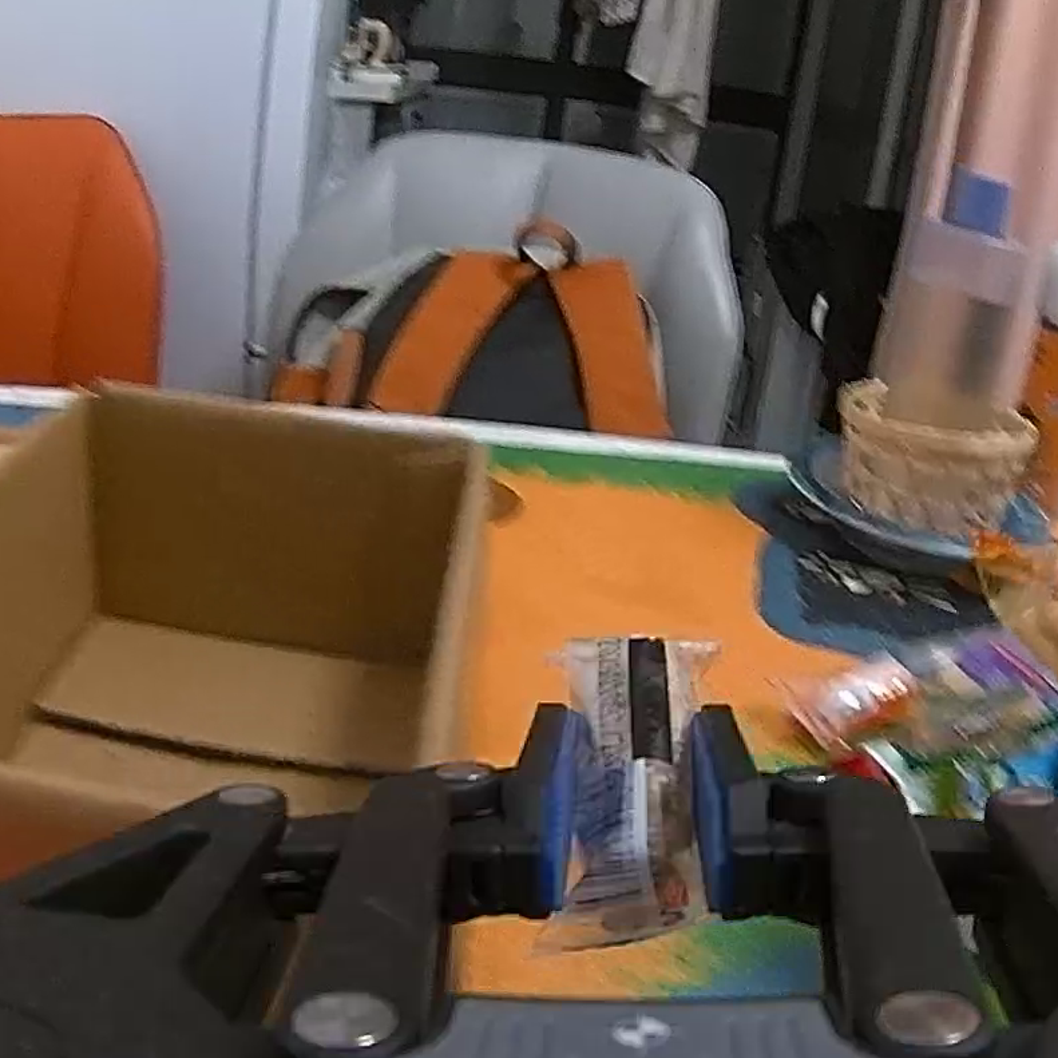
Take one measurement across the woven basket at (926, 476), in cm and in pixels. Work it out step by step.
True span ≈ 10.2 cm
Edge pixels: (843, 442), (1018, 482)
Span in the image = √((1018 - 843)² + (482 - 442)²) = 180 px
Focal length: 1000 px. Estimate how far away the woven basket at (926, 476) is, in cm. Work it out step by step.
Distance = focal length × true span / span in the image = 1000 × 10.2 / 180 = 56.7 cm
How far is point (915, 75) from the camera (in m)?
2.43
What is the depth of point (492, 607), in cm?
44.1
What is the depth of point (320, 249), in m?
0.95
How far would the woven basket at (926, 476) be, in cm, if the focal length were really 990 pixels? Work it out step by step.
Distance = focal length × true span / span in the image = 990 × 10.2 / 180 = 56.1 cm
